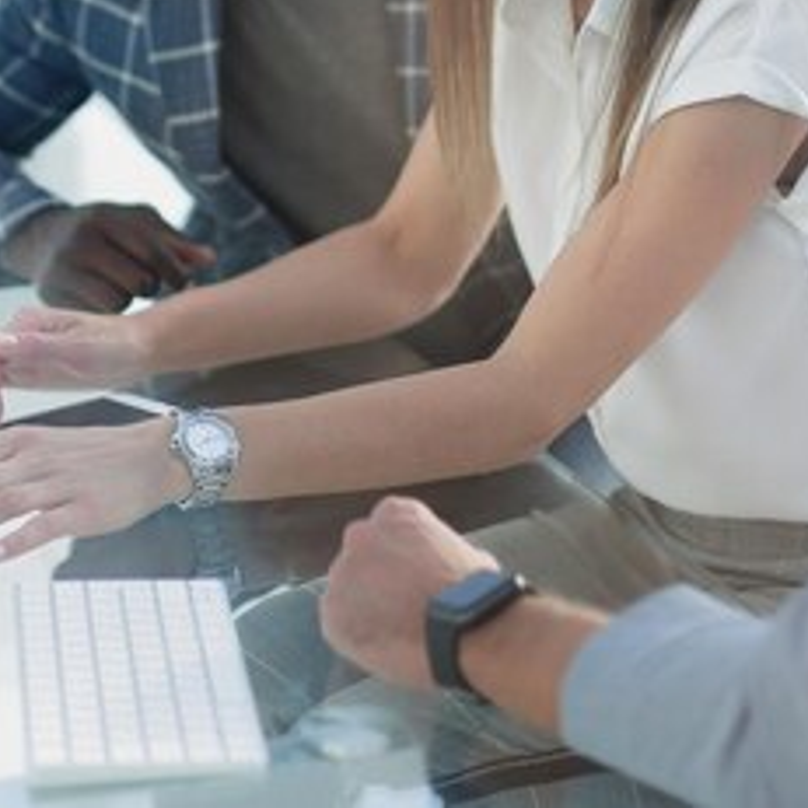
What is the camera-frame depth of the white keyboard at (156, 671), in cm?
174.0
